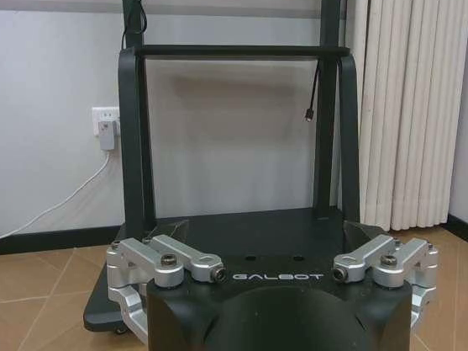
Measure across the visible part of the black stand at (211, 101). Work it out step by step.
Real size ~ 54.9 cm
Opposite edges: (119, 101), (356, 101)
Size in the image = 356 - 119 = 237 px
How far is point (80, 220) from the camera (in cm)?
100.3
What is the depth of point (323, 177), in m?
0.981
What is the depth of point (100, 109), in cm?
93.4
